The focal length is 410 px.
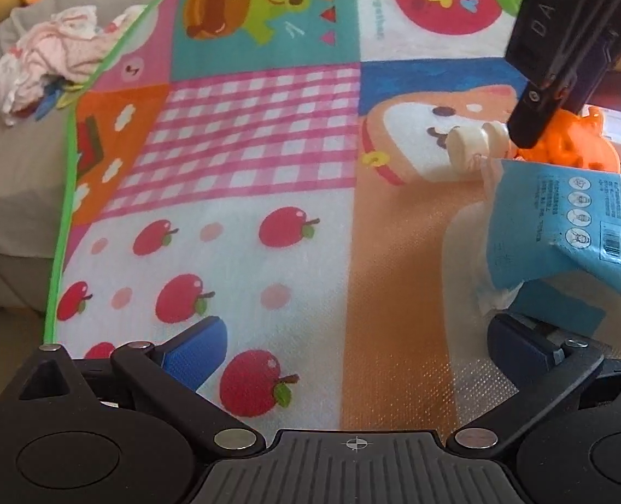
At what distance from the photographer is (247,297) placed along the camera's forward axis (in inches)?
7.48

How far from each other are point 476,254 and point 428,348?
0.178ft

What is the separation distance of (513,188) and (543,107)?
1.37 inches

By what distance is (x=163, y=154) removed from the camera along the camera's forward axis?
32.5 cm

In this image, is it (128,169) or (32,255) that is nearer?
(128,169)

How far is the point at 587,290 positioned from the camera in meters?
0.114

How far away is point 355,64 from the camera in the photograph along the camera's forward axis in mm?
356

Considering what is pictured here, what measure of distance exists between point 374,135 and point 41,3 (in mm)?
1273

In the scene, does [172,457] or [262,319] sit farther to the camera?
[262,319]

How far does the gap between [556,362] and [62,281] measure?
10.72 inches

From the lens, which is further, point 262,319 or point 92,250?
point 92,250

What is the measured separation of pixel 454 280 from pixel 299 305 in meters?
0.069

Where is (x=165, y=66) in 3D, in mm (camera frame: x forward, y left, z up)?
(385, 159, 193)

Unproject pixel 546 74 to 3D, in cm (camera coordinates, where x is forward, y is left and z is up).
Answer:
(10.3, -7.3, 5.5)

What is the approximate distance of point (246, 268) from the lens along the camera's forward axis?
0.203 m

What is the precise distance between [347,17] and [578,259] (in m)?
0.330

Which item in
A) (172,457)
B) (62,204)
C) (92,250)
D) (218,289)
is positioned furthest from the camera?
(62,204)

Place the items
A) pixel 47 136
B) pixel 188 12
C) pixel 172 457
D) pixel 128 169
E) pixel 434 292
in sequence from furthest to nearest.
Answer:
pixel 47 136
pixel 188 12
pixel 128 169
pixel 434 292
pixel 172 457

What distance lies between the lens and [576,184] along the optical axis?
0.417 feet

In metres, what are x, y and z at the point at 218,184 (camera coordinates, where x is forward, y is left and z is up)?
(0.260, 0.061, 0.043)

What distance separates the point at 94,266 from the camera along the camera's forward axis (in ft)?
0.775

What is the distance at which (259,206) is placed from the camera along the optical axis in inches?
9.27

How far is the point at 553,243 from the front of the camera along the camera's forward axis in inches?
4.62
